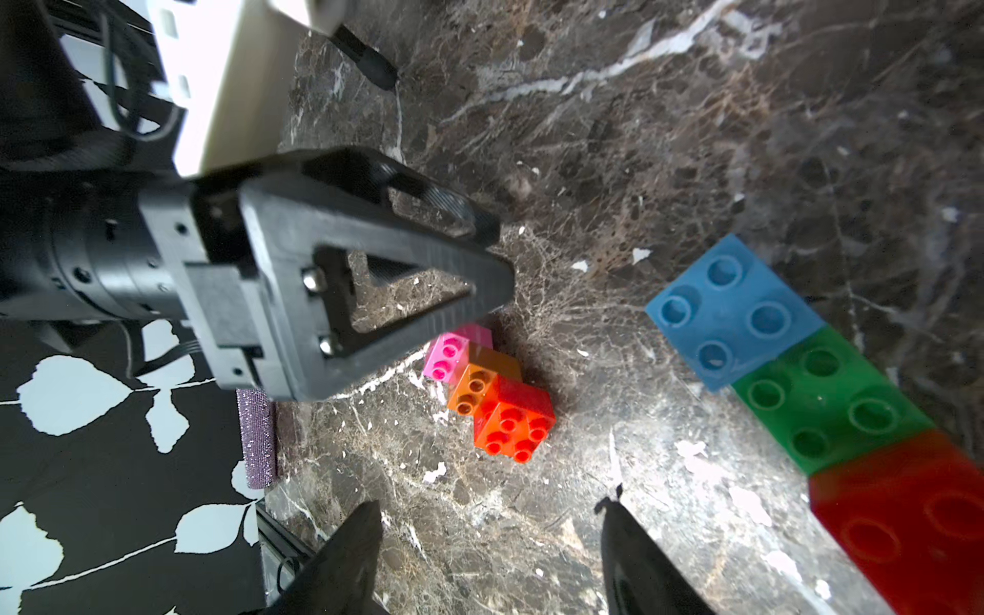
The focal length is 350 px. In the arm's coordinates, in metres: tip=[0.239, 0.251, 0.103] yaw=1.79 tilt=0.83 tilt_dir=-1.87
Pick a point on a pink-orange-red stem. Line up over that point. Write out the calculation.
Pink-orange-red stem: pixel (494, 392)
Where the gripper would land: (625, 419)
Gap right in the picture ≈ -0.049 m
Gap up in the picture ≈ 0.009 m
Picture right, in the arm's axes = (cos(yaw), sin(yaw)) = (cos(1.79), sin(1.79)) = (-0.217, 0.976)
Picture up, in the arm's axes = (-sin(yaw), cos(yaw)) = (-0.976, -0.217)
Move = gap right × picture right + gap up × picture up = -0.049 × (-0.217, 0.976) + 0.009 × (-0.976, -0.217) = (0.002, -0.050) m
Goal = tip + move = (0.239, 0.251) + (0.002, -0.050) = (0.241, 0.201) m
Distance to move = √(0.002² + (-0.050)²) = 0.050 m
Lined up to begin with (within 0.02 m)? 0.050 ≥ 0.02, so no
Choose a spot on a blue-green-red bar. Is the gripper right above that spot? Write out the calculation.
Blue-green-red bar: pixel (799, 383)
Where the gripper would land: (625, 419)
Gap right in the picture ≈ 0.059 m
Gap up in the picture ≈ 0.032 m
Picture right, in the arm's axes = (cos(yaw), sin(yaw)) = (cos(1.79), sin(1.79)) = (-0.217, 0.976)
Picture up, in the arm's axes = (-sin(yaw), cos(yaw)) = (-0.976, -0.217)
Move = gap right × picture right + gap up × picture up = 0.059 × (-0.217, 0.976) + 0.032 × (-0.976, -0.217) = (-0.044, 0.051) m
Goal = tip + move = (0.239, 0.251) + (-0.044, 0.051) = (0.195, 0.302) m
Distance to move = √((-0.044)² + 0.051²) = 0.067 m
Lined up (within 0.02 m)? 0.067 ≥ 0.02, so no
